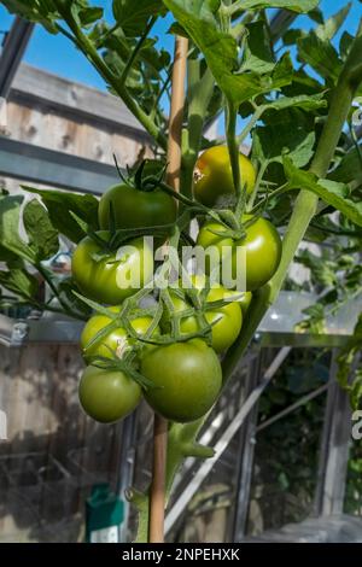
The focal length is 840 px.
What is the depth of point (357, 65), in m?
0.693
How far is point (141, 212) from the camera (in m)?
0.668
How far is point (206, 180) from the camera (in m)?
0.707
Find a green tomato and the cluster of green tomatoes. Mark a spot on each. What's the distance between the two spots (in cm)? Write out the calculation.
Green tomato: at (255, 249), depth ≈ 65.9 cm
Cluster of green tomatoes: at (176, 313), depth ≈ 63.8 cm
Gap in the image plane ≈ 7.9 cm
Depth gap = 65.9 - 63.8 = 2.1 cm
Straight-line distance = sqrt(gap in the image plane^2 + depth gap^2) = sqrt(7.9^2 + 2.1^2) = 8.2 cm
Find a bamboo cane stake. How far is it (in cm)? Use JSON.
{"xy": [174, 181], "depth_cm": 68.5}
